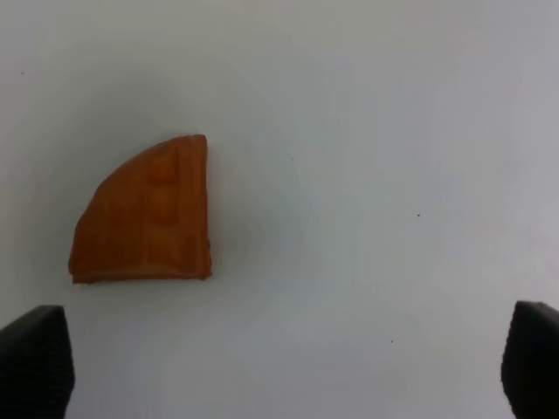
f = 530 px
1. If you measured from the camera, how much farther would the surface at column 358, row 191 be than the surface at column 516, row 329?
A: 196 mm
B: 112 mm
A: 196 mm
2. Where along the depth axis is the surface at column 430, row 217, counting from the camera?
A: 307 mm
B: 146 mm
A: 307 mm
3. Is the separation between the surface at column 31, row 56 and the camera under 700 mm?
A: Yes
B: No
A: Yes
